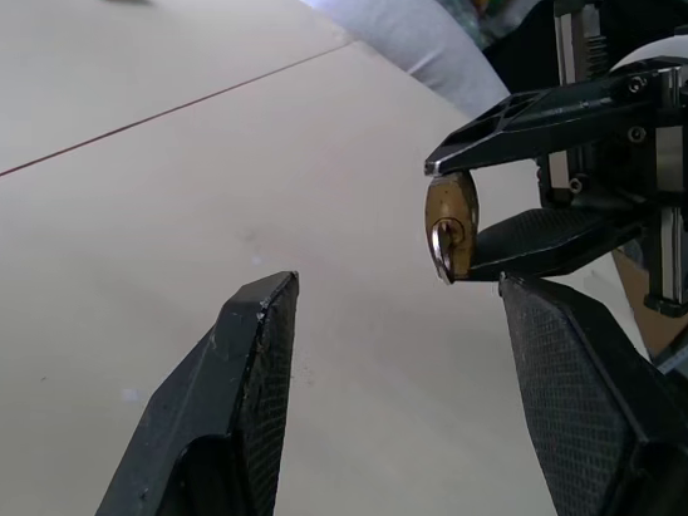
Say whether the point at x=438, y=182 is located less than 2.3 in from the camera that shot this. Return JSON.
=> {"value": false}
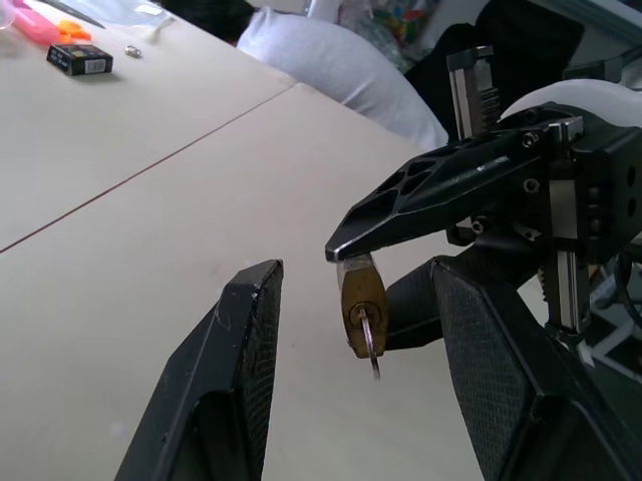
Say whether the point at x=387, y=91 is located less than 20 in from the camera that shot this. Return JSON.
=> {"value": false}
